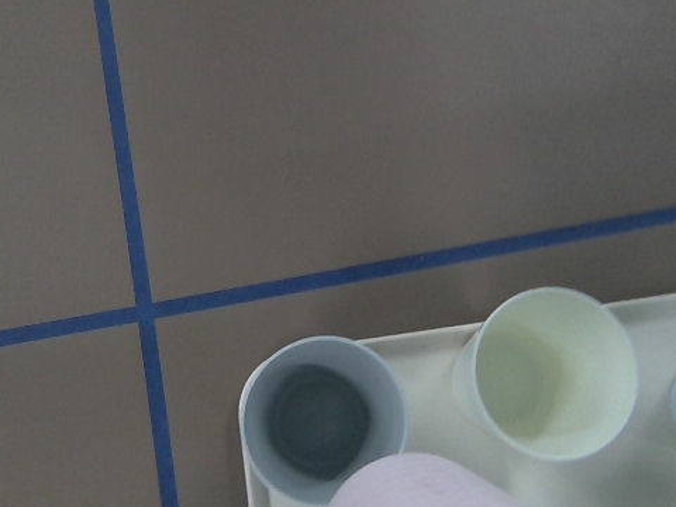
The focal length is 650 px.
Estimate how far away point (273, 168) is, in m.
0.384
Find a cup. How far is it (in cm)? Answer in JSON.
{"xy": [545, 372], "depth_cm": 35.7}
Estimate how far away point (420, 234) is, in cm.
37.5
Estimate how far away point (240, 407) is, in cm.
35.5
